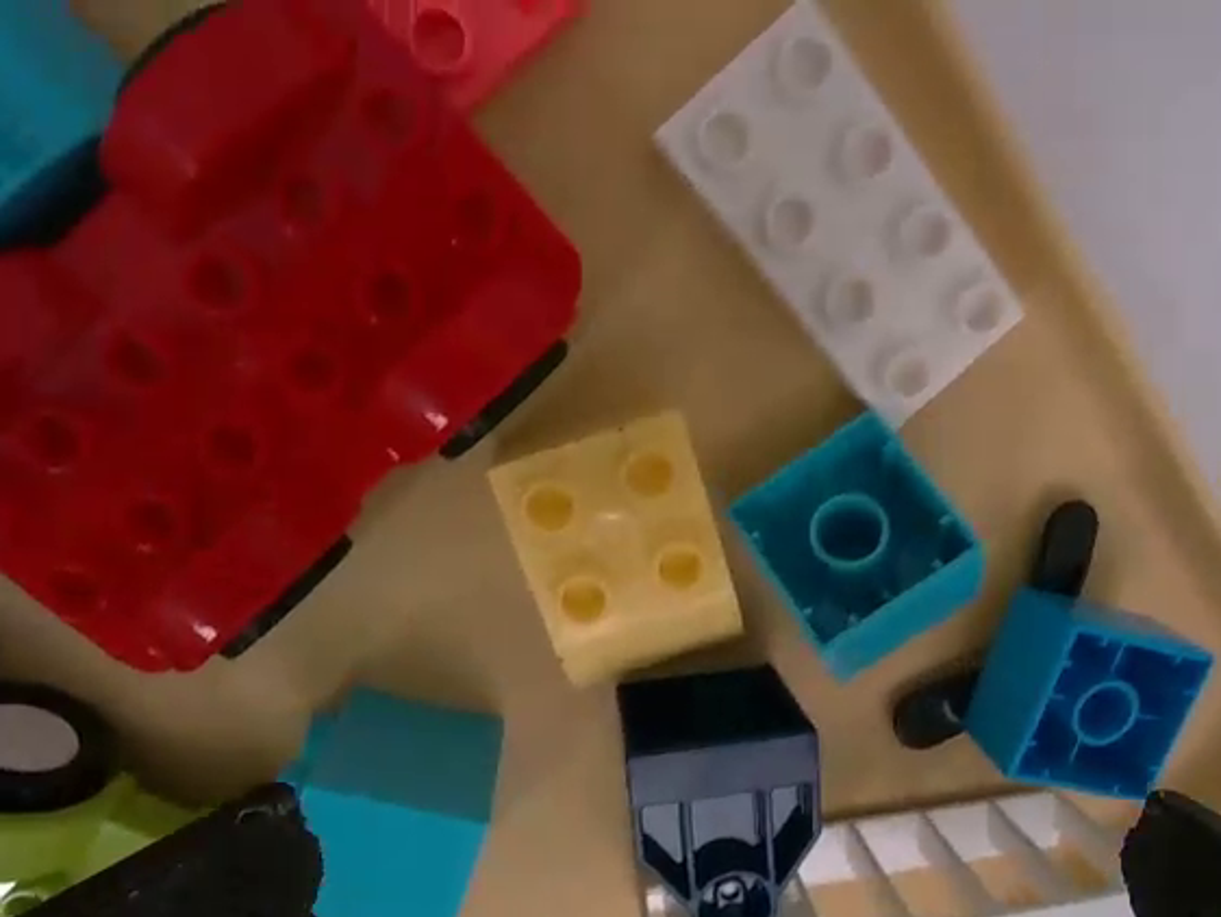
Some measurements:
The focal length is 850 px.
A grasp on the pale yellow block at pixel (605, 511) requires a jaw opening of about 32 millimeters.
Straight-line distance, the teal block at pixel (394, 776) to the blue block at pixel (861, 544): 89 millimeters.
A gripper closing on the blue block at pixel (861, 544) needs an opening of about 32 millimeters.
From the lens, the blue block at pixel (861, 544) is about 150 millimeters away.
